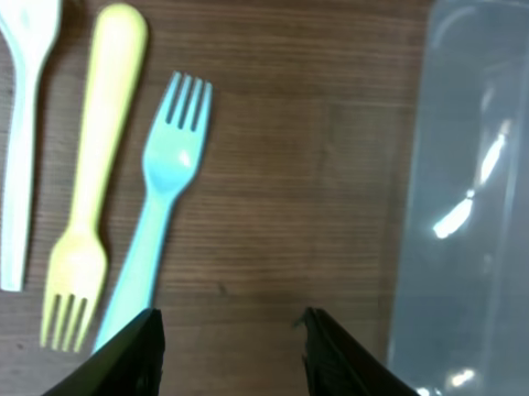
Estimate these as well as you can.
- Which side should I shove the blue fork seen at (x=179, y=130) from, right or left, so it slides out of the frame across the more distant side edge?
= left
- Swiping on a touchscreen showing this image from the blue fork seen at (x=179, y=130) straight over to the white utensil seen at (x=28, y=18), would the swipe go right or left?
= left
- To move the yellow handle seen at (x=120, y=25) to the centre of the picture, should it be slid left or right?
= right
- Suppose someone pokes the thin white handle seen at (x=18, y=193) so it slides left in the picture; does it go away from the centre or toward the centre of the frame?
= away from the centre
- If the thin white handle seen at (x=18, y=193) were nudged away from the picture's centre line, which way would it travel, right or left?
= left
